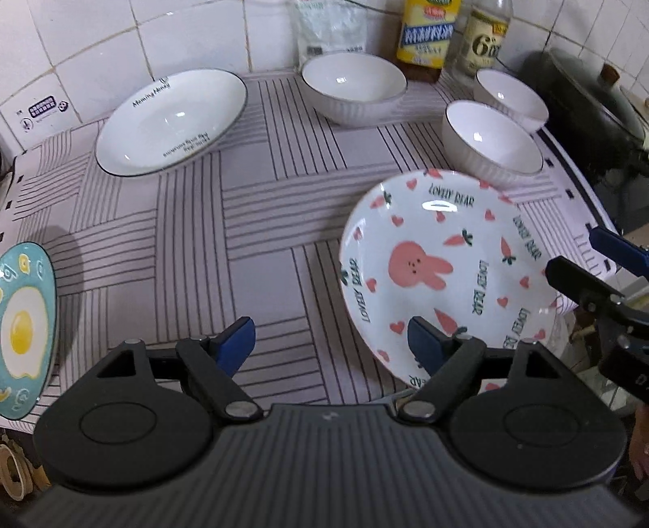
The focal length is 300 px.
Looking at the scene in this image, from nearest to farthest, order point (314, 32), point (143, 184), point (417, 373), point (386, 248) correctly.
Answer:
point (417, 373), point (386, 248), point (143, 184), point (314, 32)

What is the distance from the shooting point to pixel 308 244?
0.260 metres

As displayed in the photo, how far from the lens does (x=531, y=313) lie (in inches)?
8.54

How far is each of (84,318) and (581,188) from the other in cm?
64.0

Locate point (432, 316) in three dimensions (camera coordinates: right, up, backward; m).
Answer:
(0.084, -0.051, -0.227)

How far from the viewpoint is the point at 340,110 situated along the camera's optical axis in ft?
0.927

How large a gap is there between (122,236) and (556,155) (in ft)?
1.916

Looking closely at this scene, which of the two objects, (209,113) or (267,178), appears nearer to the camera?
(267,178)

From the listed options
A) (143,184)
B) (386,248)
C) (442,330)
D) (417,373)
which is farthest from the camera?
(143,184)

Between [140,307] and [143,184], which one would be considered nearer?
[140,307]

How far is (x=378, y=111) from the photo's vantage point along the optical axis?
0.925ft

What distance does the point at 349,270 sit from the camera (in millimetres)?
220

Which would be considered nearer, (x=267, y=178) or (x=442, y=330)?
(x=442, y=330)

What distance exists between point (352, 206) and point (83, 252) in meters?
0.290

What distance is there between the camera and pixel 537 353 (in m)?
0.075

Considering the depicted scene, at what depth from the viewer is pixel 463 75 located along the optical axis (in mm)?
394

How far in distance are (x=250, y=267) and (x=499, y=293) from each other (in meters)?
0.219

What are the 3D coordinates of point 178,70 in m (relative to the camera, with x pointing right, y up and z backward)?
(-0.220, 0.269, -0.349)

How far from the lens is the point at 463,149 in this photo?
0.803 feet

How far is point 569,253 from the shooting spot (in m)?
0.269

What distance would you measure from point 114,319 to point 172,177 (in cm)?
16.2

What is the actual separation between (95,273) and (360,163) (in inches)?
11.73

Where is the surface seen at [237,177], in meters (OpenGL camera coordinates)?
(-0.091, 0.075, -0.292)
